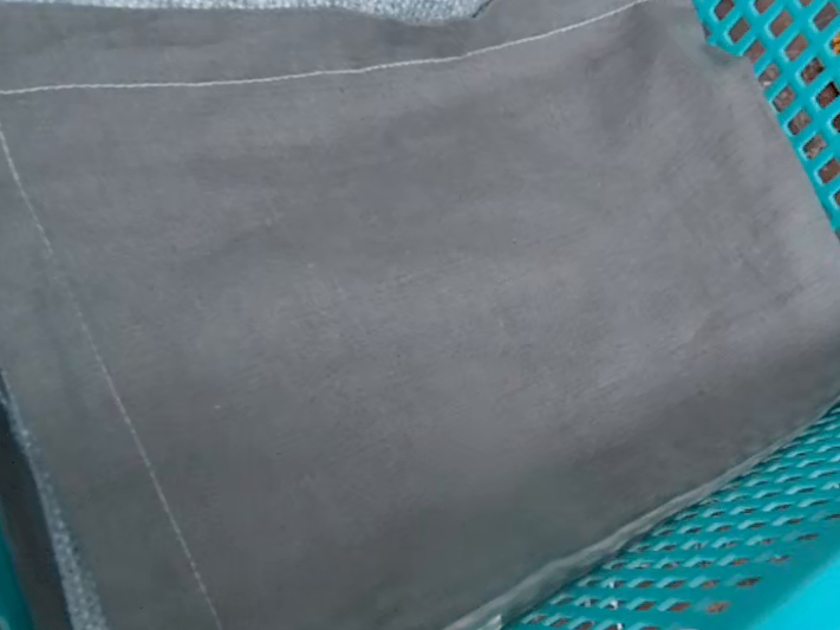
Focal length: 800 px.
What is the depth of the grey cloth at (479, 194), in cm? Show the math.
Physical size ≈ 25.6 cm
Opposite edges: (17, 417), (745, 67)
Apparent size = √((745 - 17)² + (417 - 67)²) = 808 px
Distance from the camera = focal length · physical size / apparent size = 800 · 25.6 / 808 = 25.3 cm
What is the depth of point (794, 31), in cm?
29.3
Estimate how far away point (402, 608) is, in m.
0.209
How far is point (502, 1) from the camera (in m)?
0.280
